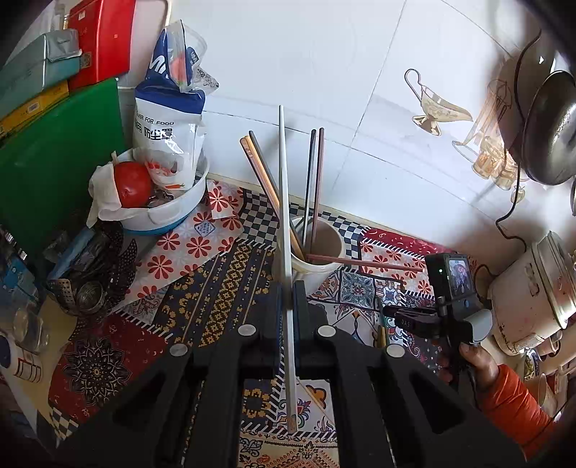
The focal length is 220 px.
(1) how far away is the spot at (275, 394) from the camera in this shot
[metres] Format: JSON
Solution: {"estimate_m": 0.227}
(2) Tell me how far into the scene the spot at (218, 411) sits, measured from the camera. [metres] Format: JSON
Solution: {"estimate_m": 0.041}
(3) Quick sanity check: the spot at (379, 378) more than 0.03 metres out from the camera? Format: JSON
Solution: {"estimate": true}
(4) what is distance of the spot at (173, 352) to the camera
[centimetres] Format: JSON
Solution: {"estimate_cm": 6.2}
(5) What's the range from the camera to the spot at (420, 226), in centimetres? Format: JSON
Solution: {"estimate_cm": 39.6}
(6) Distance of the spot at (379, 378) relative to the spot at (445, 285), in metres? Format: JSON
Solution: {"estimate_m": 0.193}
